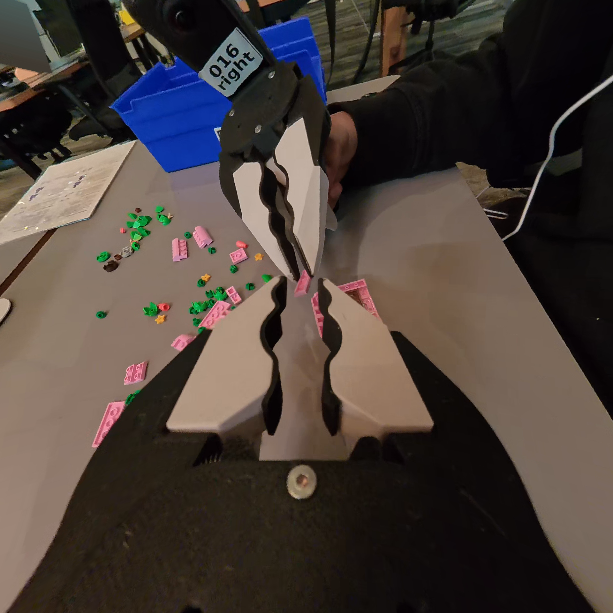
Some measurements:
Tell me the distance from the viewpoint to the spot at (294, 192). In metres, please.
Depth: 0.157 metres.
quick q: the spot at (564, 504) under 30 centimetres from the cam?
yep
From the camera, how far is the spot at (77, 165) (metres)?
Estimated at 0.553 metres.
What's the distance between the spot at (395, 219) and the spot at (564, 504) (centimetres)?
roughly 23.4 centimetres
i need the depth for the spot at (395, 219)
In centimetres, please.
Roughly 26.3 centimetres from the viewpoint.
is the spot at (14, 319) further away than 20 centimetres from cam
yep
